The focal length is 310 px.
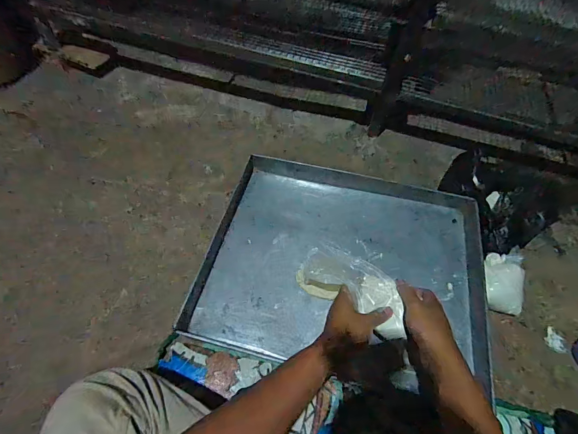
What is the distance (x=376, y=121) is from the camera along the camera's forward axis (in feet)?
2.81

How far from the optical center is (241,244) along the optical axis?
64.7 cm

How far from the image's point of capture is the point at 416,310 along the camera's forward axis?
1.476 feet

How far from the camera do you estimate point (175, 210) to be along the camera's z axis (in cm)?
69.2

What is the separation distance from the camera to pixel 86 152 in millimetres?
760

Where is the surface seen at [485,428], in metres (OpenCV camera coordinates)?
(0.213, 0.229, 0.336)

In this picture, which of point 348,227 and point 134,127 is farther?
point 134,127

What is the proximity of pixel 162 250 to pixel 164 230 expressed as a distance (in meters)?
0.04

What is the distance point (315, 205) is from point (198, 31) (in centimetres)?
64.4

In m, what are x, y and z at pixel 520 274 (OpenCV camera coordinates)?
(0.435, 0.108, 0.584)

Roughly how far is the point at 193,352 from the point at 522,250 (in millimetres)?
670

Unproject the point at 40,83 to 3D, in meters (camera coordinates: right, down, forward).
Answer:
(-0.712, -0.382, 0.892)

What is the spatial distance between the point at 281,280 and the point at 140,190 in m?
0.40

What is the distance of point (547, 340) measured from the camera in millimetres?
573

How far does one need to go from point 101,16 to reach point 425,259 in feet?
3.50

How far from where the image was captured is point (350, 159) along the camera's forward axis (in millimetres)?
789

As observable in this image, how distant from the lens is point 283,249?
64.3cm

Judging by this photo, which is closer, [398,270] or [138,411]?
[138,411]

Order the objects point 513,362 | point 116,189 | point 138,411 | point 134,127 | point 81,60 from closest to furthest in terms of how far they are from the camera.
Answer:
point 138,411, point 513,362, point 116,189, point 134,127, point 81,60

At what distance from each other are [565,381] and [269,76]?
996 mm

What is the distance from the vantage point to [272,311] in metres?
0.58

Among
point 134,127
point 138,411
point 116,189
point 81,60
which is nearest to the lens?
point 138,411

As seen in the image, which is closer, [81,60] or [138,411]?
[138,411]
